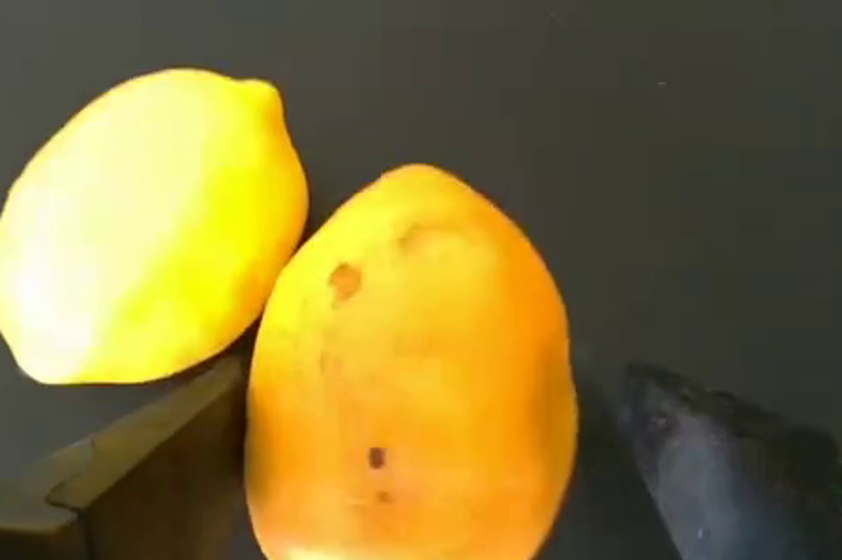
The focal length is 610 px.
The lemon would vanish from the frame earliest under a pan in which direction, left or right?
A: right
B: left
A
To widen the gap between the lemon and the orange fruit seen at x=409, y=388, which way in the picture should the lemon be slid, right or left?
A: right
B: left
B
